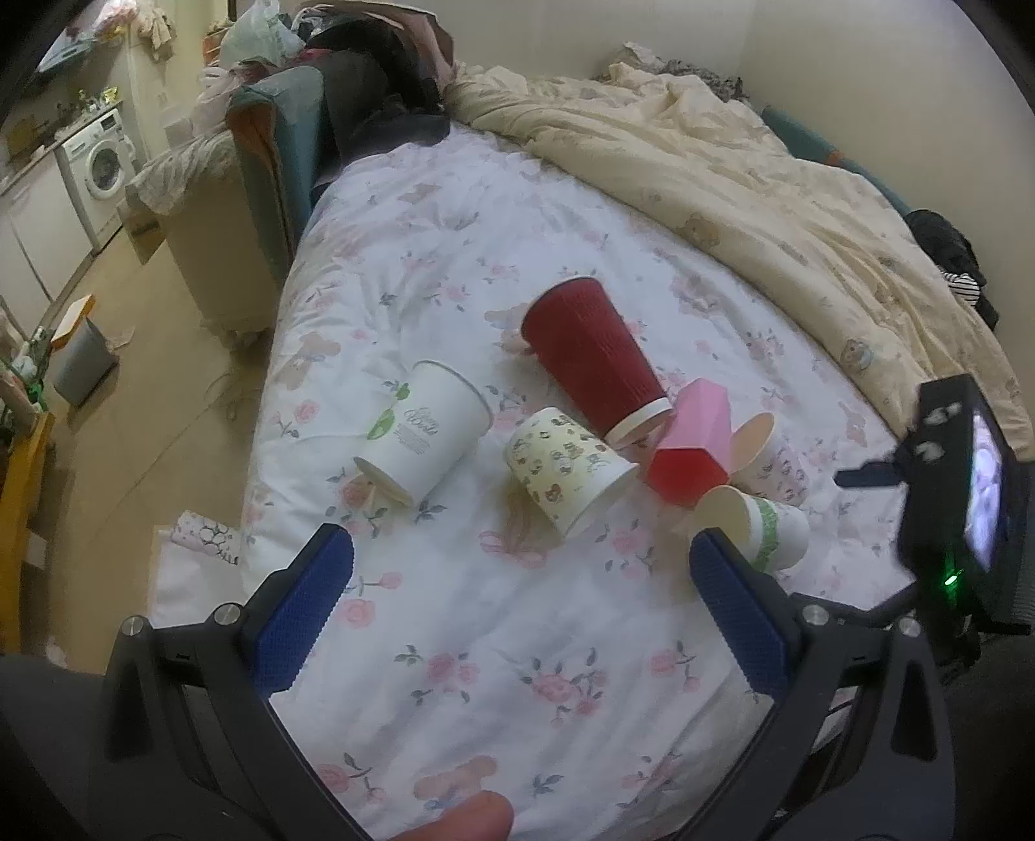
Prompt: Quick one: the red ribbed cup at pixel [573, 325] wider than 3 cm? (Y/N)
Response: Y

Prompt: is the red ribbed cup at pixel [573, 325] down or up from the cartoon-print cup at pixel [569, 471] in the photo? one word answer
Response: up

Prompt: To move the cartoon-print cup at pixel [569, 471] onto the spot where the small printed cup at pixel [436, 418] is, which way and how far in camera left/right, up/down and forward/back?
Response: 8.1 cm left, 3.1 cm up, 0.8 cm forward

